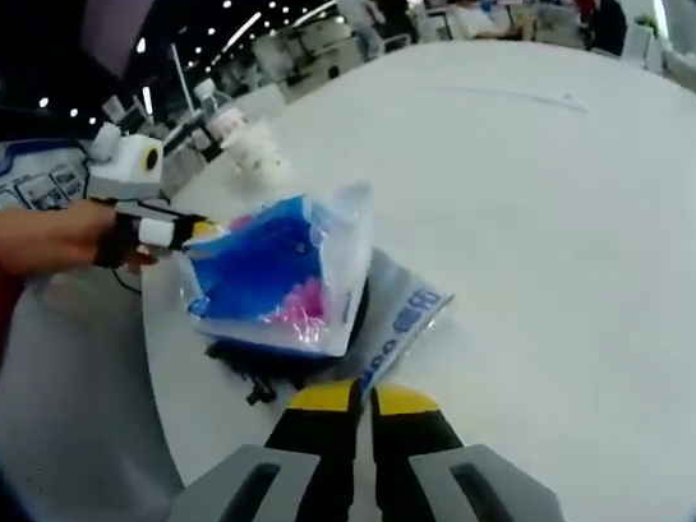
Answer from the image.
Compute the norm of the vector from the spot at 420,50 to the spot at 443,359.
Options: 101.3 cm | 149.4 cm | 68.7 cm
101.3 cm
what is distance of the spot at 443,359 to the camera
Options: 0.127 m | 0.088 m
0.127 m
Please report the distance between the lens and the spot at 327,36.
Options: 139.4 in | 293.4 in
139.4 in
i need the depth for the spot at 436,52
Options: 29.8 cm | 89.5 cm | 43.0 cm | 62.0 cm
62.0 cm
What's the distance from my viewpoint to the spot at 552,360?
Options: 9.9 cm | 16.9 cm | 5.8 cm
9.9 cm
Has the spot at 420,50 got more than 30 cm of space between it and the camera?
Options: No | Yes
Yes
